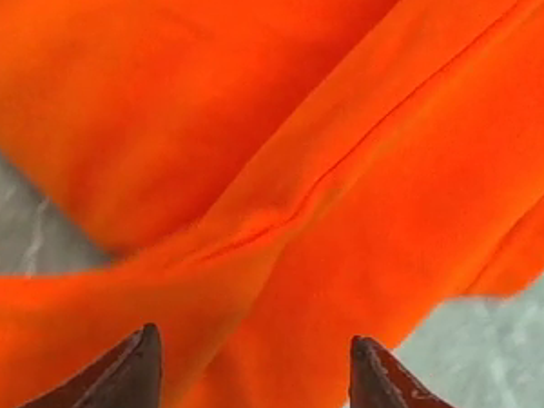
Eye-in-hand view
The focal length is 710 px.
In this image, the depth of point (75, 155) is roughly 32.6cm.
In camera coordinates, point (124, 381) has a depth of 11.3cm.
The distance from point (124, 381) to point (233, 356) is 21.1cm.
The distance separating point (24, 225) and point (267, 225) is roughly 16.3cm.
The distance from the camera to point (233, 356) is 31.9cm.
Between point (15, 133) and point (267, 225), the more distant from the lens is point (15, 133).
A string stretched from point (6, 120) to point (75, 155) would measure 3.9cm.
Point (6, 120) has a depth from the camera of 33.6cm.
